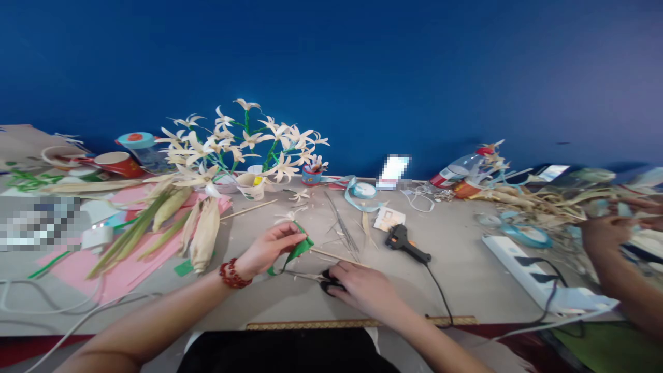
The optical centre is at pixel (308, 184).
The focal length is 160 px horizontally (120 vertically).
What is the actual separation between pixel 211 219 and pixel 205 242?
69mm

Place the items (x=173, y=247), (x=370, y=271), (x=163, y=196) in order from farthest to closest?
(x=163, y=196)
(x=173, y=247)
(x=370, y=271)

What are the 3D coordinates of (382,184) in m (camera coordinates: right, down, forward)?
(0.250, 0.001, 0.546)

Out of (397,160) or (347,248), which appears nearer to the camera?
(347,248)

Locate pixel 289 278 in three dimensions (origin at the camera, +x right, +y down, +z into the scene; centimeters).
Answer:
(-4.1, 26.2, 34.0)

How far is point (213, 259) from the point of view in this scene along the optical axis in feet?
1.157

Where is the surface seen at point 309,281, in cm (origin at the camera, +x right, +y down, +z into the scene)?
(0.2, 26.8, 33.8)

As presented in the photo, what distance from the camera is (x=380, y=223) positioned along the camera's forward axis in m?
0.460

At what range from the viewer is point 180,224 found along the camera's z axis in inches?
15.98

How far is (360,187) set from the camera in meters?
0.538

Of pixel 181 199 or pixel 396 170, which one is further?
pixel 396 170

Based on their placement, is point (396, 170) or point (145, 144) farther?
point (396, 170)

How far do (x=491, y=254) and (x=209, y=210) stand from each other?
755mm

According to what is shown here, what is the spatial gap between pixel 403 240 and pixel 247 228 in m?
0.401

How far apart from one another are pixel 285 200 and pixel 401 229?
337 mm

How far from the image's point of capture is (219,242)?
38.6cm

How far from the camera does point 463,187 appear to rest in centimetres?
55.0

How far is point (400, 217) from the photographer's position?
47.9cm

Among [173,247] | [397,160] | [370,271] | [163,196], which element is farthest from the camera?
[397,160]

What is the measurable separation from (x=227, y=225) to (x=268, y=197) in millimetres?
150

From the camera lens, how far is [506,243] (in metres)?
0.428

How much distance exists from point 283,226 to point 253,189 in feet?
0.618

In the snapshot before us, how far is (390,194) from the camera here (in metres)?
0.557
